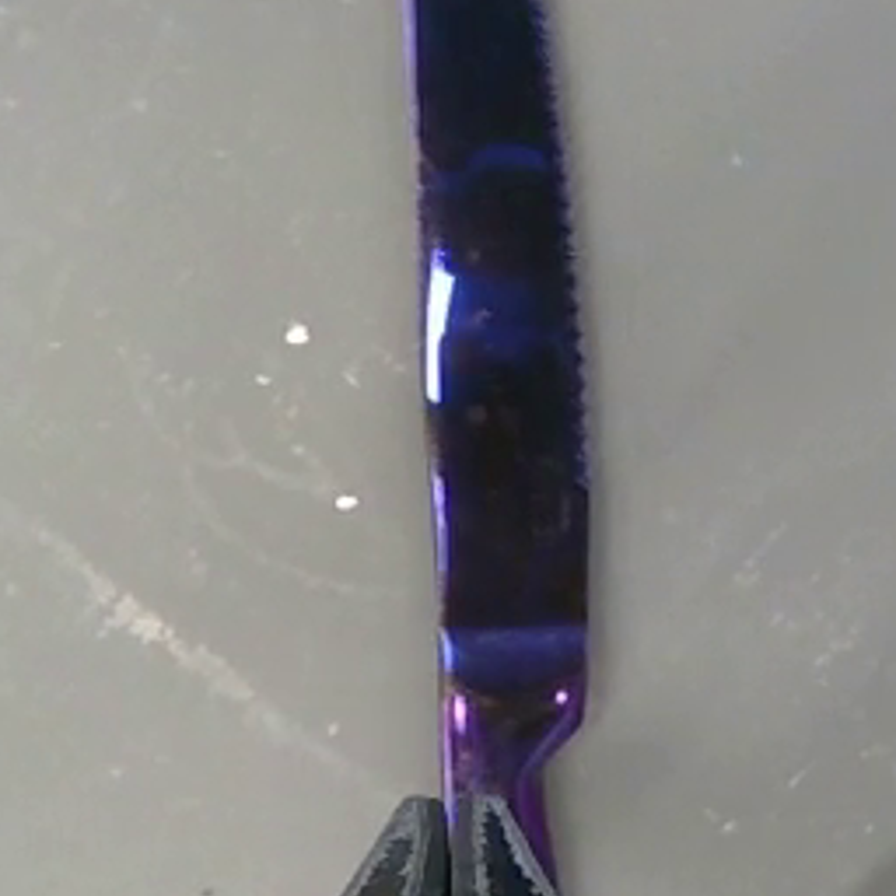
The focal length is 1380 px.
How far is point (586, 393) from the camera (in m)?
0.17
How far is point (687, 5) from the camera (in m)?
0.15
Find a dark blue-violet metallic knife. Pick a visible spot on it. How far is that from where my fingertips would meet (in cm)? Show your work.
Where the fingertips would meet: pixel (451, 824), depth ≈ 14.9 cm
Dark blue-violet metallic knife: pixel (505, 390), depth ≈ 16.5 cm
Ahead = object depth − fingertip depth = 16.5 − 14.9 = 1.6 cm
Right of the fingertips ≈ 0.6 cm
Down from the fingertips ≈ -5.0 cm
Straight-line distance = √(ahead² + right² + down²) = √(1.6² + 0.6² + (-5.0)²) = 5.3 cm
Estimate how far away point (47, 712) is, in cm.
18.2
